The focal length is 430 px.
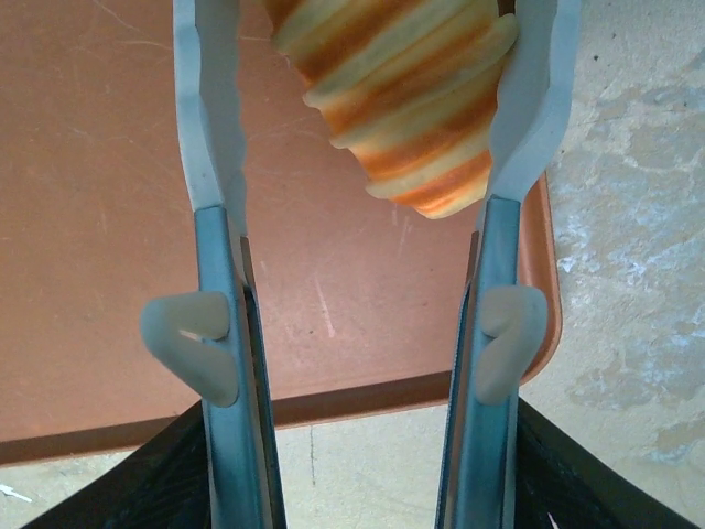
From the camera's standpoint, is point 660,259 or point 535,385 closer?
point 660,259

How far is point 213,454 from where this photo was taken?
74mm

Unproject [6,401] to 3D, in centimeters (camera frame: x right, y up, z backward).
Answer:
(-19.5, -7.9, -24.0)

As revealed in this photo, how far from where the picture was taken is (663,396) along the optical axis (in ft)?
0.663

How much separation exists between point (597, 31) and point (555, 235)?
76 mm

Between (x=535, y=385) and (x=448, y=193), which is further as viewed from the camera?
(x=535, y=385)

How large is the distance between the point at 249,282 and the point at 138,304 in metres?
0.148

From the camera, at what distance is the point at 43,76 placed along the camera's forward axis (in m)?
0.172

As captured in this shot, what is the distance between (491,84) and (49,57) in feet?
0.558

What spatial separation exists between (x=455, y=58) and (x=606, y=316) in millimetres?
139

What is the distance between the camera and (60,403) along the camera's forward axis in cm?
23.7

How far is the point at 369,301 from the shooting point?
194 millimetres

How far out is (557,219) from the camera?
17.7 cm

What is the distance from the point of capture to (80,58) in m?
0.168

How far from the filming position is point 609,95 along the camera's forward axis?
15.8 centimetres

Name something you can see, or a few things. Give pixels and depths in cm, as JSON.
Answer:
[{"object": "ridged golden roll", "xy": [402, 120], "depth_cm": 12.2}, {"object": "brown tray", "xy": [99, 219], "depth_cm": 19.3}]

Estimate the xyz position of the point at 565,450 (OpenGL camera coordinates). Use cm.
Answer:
(3.4, -3.0, -6.8)

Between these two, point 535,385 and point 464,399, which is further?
point 535,385
